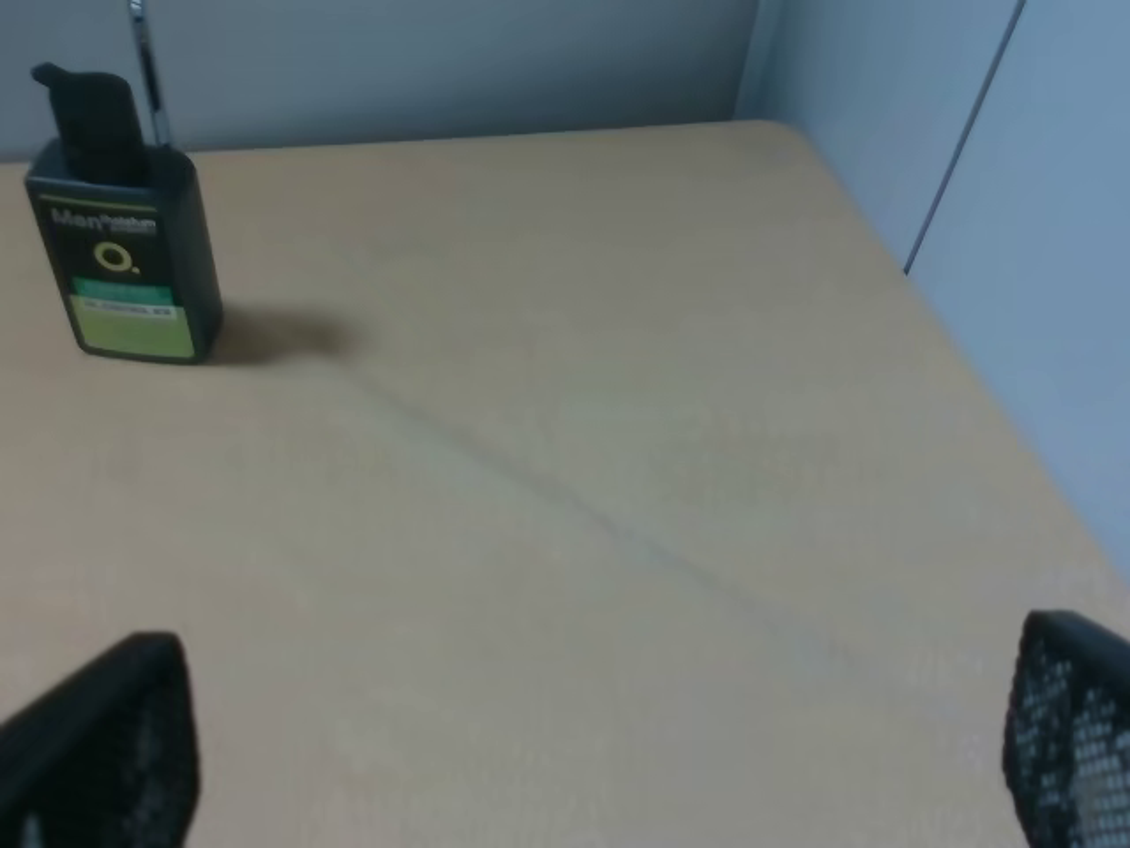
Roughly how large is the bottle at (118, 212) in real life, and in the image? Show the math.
True size ≈ 13.4 cm
Opposite edges: (87, 72), (151, 360)
Size in the image = √((151 − 87)² + (360 − 72)²) = 295 px
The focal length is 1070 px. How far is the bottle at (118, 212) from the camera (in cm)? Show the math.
Distance from the camera = focal length × true size / size in the image = 1070 × 13.4 / 295 = 48.6 cm
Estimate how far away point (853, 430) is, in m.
0.54
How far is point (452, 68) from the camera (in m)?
0.72
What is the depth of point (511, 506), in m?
0.48
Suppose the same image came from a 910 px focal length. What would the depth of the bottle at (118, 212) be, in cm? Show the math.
Distance from the camera = focal length × true size / size in the image = 910 × 13.4 / 295 = 41.3 cm
